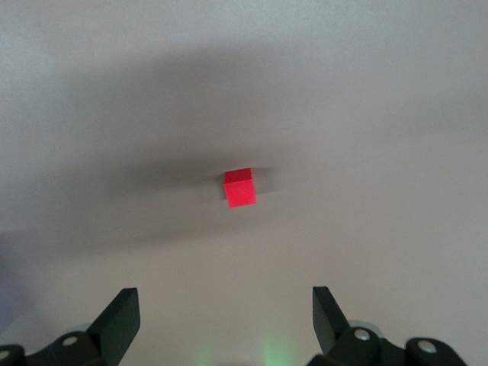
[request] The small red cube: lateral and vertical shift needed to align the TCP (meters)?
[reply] right: 0.004; up: 0.039
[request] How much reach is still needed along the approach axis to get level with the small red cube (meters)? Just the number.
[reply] 0.200
